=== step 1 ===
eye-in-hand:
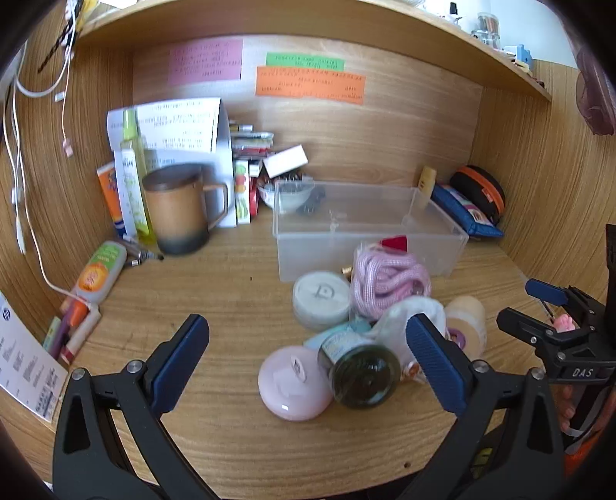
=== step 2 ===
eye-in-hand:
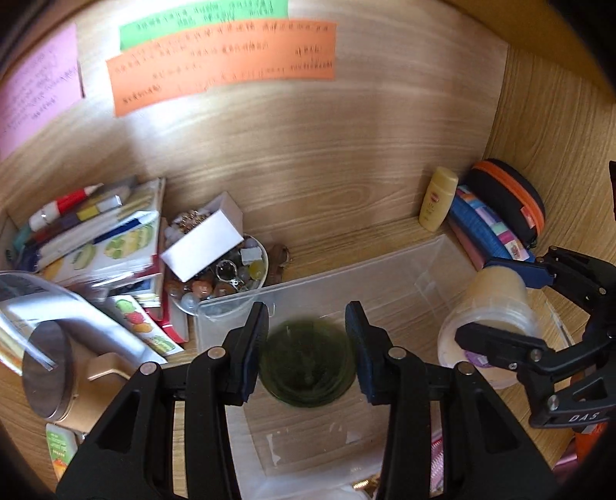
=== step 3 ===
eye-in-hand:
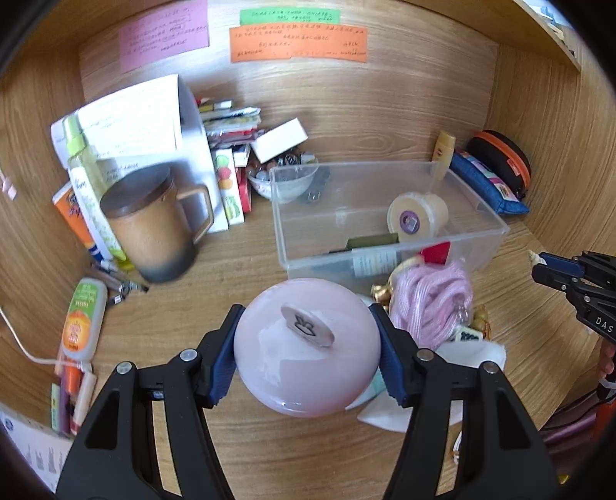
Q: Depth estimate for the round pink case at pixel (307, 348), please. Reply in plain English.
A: I'd say 3.1 inches.
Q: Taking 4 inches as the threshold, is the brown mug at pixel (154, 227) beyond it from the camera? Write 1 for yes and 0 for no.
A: 1
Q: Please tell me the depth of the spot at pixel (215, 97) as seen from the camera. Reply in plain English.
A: Its depth is about 11.2 inches.
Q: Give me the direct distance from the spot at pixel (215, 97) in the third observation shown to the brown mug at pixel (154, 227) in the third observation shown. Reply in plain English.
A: About 8.9 inches, straight-line.
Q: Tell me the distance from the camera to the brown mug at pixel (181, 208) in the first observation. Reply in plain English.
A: Roughly 10.7 inches.
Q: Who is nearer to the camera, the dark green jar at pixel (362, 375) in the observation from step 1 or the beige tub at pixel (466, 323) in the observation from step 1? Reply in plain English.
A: The dark green jar sits closer.
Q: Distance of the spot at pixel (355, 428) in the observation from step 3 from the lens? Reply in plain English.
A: I'd estimate 5.8 inches.
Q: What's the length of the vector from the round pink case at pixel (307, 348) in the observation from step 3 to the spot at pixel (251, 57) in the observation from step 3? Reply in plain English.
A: 14.5 inches
